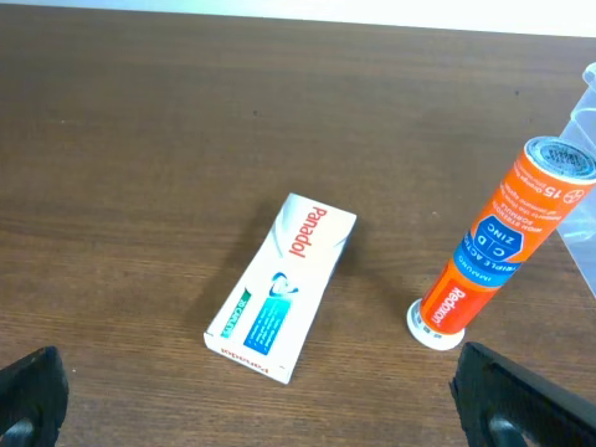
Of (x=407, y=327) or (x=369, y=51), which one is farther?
(x=369, y=51)

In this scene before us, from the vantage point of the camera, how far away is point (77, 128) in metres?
0.364

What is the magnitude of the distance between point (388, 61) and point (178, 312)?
402 mm

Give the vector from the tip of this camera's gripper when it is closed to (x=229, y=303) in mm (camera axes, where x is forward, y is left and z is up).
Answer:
(131, 30, -11)

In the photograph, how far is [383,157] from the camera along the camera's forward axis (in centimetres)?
37.3

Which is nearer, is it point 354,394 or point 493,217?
point 493,217

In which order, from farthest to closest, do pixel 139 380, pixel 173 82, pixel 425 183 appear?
1. pixel 173 82
2. pixel 425 183
3. pixel 139 380

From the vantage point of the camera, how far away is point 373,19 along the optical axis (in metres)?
0.570

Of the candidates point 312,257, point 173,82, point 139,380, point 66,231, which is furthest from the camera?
point 173,82

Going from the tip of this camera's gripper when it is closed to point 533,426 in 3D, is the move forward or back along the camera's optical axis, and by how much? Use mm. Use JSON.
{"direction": "back", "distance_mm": 22}

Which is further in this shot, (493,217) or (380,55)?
(380,55)

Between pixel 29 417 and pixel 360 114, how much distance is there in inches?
15.40

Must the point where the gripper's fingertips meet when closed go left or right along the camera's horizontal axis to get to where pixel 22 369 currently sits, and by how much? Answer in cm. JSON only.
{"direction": "left", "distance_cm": 4.6}

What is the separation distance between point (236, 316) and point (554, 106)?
1.417 feet

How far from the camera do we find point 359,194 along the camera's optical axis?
337 millimetres

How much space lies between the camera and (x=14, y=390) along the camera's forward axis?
7.2cm

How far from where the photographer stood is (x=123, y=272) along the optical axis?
26.5 cm

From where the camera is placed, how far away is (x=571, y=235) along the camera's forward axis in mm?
315

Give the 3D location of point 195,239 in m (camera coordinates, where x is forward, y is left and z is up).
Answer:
(0.290, 0.075, -0.011)

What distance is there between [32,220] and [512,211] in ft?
1.013

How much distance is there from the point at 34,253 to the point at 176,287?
0.351 feet

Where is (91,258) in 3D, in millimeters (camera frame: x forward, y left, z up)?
(269, 144, -25)

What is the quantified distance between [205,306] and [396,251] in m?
0.142

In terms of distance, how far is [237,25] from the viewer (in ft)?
1.769

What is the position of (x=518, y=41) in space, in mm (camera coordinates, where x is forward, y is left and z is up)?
(569, -297, 247)

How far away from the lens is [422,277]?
286 mm

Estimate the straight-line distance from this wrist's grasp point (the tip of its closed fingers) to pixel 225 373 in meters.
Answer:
0.146
